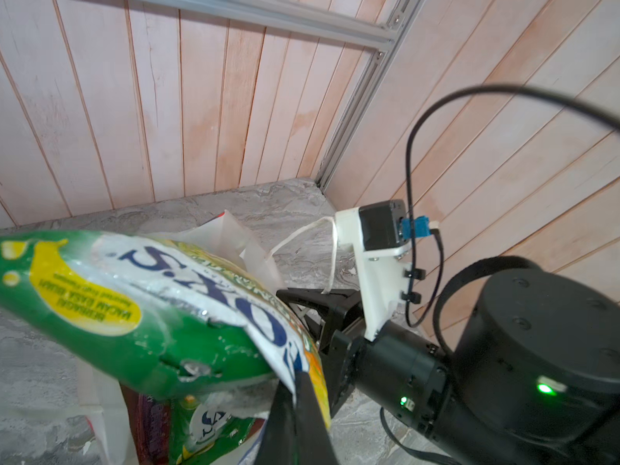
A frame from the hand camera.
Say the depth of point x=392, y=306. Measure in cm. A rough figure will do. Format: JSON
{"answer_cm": 21}

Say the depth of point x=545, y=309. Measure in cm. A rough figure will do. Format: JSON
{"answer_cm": 12}

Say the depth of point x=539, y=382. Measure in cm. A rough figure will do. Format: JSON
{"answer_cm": 11}

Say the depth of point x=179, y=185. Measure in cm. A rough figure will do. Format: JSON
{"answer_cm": 57}

